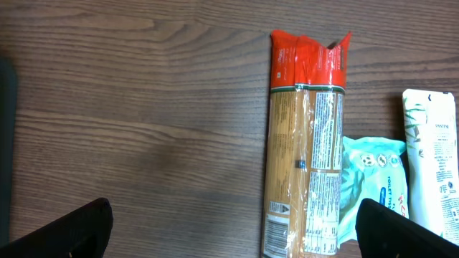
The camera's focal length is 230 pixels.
Q: lateral offset of the teal packet from the end effector's fingertips.
A. left by 150 mm
B. right by 150 mm
B
Estimate how much forward motion is left before the fingertips draw level with the teal packet.
A. 60 mm
B. 124 mm
B
